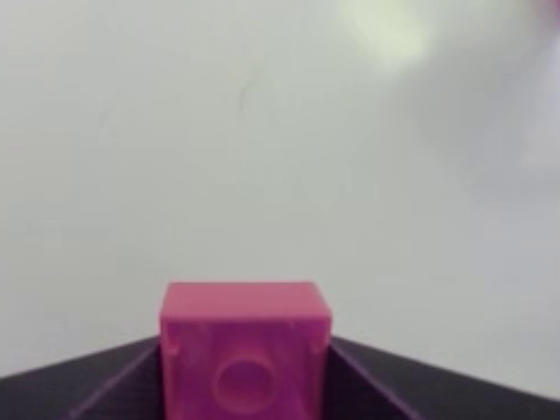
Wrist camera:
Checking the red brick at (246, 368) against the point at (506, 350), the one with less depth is the red brick at (246, 368).
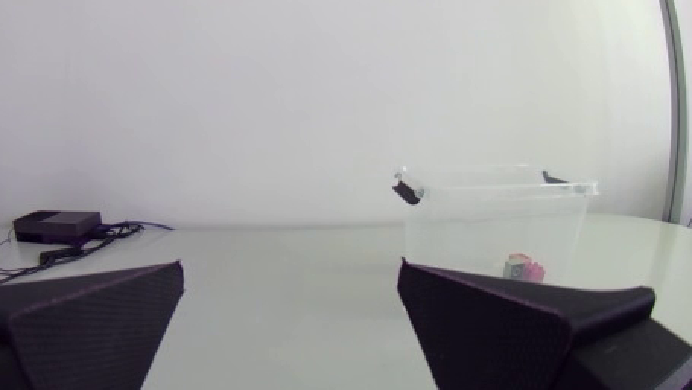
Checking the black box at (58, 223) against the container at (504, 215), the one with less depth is the container.
